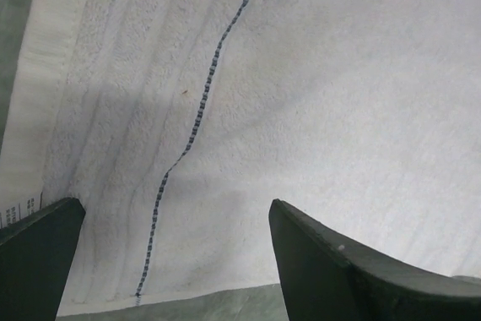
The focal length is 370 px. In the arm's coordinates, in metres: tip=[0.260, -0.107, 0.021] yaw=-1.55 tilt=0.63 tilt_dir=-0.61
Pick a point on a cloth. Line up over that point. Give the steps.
Cloth: at (336, 85)
Spot straight below the gripper: (157, 186)
Gap right in the picture ≈ 0.096 m
Gap up in the picture ≈ 0.040 m
Picture right, in the arm's axes = (cos(yaw), sin(yaw)) = (cos(-1.55), sin(-1.55)) = (0.021, -1.000)
Picture up, in the arm's axes = (-sin(yaw), cos(yaw)) = (1.000, 0.021)
Move = gap right × picture right + gap up × picture up = 0.096 × (0.021, -1.000) + 0.040 × (1.000, 0.021) = (0.042, -0.095) m
New position = tip + move = (0.260, -0.107) + (0.042, -0.095) = (0.302, -0.202) m
Distance to move = √(0.042² + (-0.095)²) = 0.104 m
Lined up already (within 0.02 m)? 0.104 ≥ 0.02, so no
